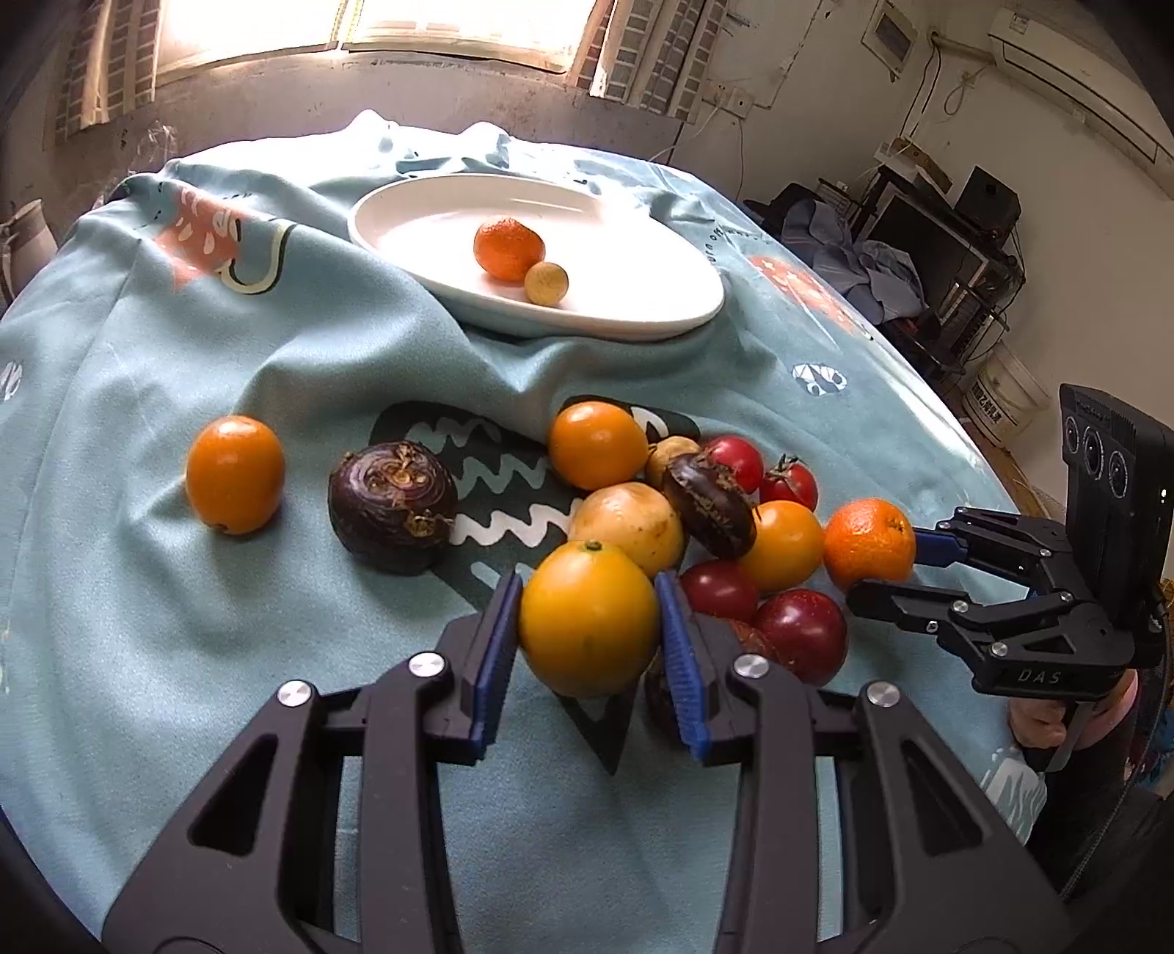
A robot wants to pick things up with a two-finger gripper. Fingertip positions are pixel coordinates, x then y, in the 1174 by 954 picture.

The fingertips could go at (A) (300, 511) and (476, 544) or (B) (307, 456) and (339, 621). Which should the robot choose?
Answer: A

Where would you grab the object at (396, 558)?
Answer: [[300, 520], [487, 499]]

